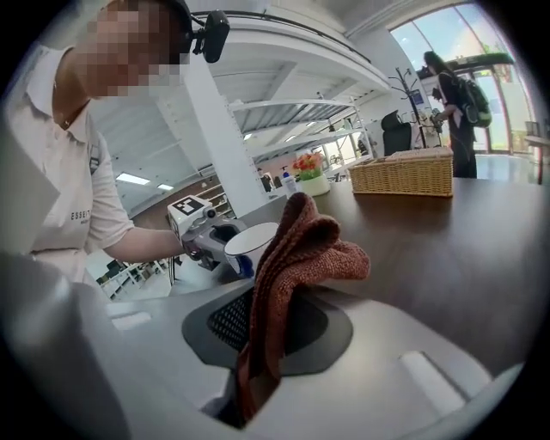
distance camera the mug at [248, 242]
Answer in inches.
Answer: 6
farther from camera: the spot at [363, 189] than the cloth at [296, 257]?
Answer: yes
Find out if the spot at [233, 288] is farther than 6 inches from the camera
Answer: no
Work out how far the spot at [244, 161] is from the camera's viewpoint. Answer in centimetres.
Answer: 91
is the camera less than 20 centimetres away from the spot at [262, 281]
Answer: yes
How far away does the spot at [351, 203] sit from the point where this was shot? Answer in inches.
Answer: 14
